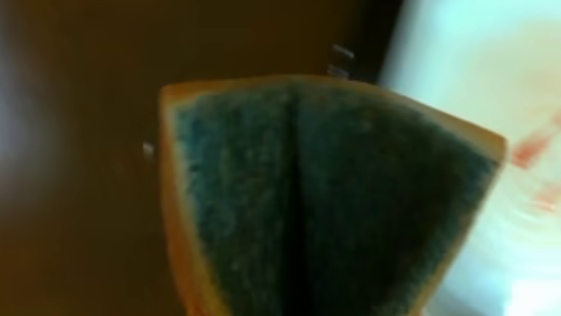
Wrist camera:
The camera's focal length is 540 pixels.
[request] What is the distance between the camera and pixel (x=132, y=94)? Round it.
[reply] Around 20 centimetres.
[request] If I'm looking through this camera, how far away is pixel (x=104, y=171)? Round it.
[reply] About 19 centimetres.
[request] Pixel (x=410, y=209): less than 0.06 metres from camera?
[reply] no
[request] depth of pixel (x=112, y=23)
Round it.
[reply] The depth is 20 centimetres.
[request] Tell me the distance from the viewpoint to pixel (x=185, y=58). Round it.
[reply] Pixel (x=185, y=58) sits about 20 centimetres away.
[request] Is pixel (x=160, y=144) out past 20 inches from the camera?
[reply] no
